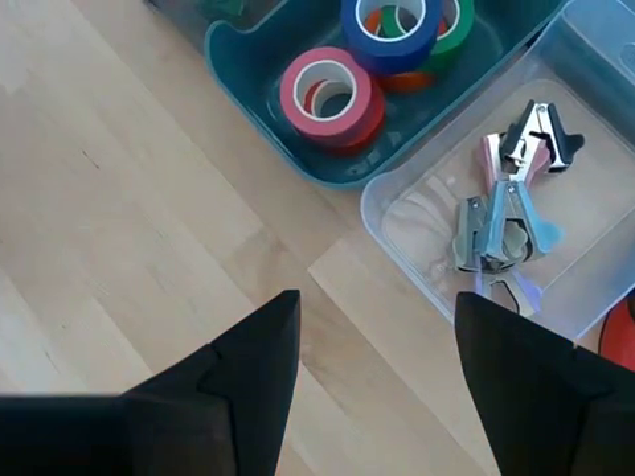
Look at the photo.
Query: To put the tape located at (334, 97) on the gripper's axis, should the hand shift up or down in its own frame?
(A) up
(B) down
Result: (A)
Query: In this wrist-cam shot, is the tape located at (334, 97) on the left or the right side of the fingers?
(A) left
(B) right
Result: (A)
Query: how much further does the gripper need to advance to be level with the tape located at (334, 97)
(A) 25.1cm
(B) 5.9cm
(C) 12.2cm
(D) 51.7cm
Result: (A)
